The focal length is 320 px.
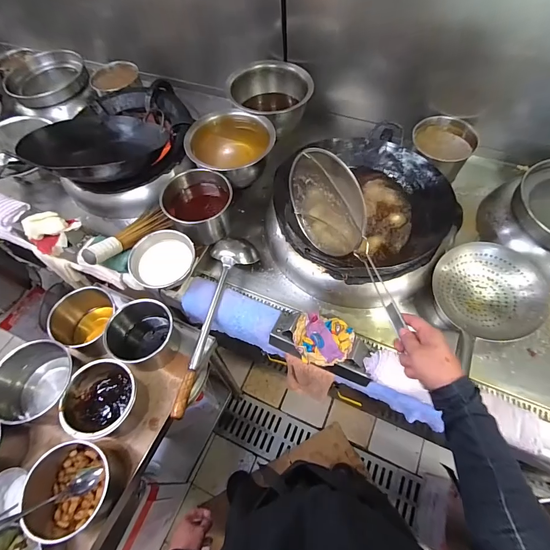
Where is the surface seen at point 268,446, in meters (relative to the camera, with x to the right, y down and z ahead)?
(-0.028, 0.746, 1.371)

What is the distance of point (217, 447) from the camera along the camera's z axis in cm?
137.2

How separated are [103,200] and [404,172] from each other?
95.8 centimetres

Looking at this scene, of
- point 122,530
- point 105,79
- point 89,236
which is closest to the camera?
point 122,530

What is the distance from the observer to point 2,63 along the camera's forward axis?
140.3 centimetres

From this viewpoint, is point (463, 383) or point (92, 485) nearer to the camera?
point (463, 383)

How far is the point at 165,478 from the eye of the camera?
1.11 metres

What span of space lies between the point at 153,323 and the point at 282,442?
87.6 centimetres

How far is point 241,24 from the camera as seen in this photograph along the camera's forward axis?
3.837 ft

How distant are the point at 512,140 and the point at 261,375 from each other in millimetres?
1362

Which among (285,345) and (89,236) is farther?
(89,236)

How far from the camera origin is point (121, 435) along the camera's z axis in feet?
2.36

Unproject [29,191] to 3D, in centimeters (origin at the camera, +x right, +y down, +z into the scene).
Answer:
(-91.8, -31.2, 117.8)

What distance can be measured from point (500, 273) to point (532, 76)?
2.376 feet

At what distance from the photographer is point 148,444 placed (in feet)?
2.29

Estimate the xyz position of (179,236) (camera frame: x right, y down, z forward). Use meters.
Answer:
(-0.258, -0.104, 0.851)

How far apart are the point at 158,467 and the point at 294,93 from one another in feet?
4.62

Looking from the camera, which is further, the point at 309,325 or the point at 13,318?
the point at 13,318

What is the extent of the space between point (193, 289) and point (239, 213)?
12.42 inches

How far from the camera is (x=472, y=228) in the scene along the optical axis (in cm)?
96.9

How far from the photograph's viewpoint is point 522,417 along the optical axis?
24.44 inches

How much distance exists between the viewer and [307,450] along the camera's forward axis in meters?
1.34

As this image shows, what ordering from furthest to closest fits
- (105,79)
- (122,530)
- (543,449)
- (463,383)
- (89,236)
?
(105,79), (89,236), (122,530), (543,449), (463,383)
